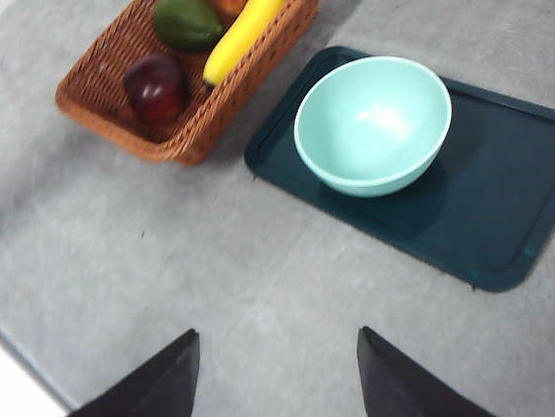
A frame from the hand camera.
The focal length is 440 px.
**Question:** Which one, the teal bowl at pixel (x=372, y=124) or the green fruit at pixel (x=187, y=25), is closer to the gripper's fingertips?
**Answer:** the teal bowl

**Question:** Please say which is closer to the gripper's fingertips: the dark maroon plum or the dark tray at pixel (x=478, y=217).
**Answer:** the dark tray

